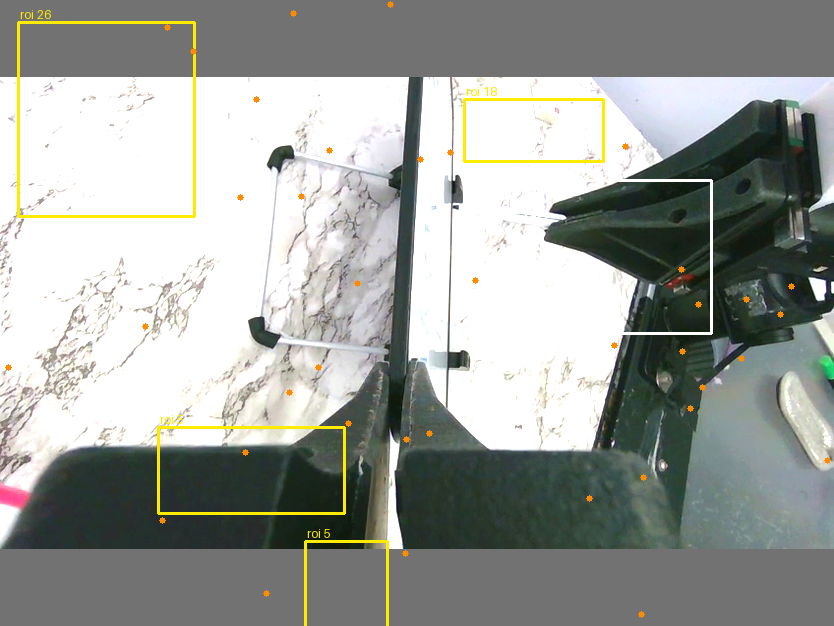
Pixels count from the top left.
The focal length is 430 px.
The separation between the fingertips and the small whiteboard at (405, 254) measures 41 millimetres.
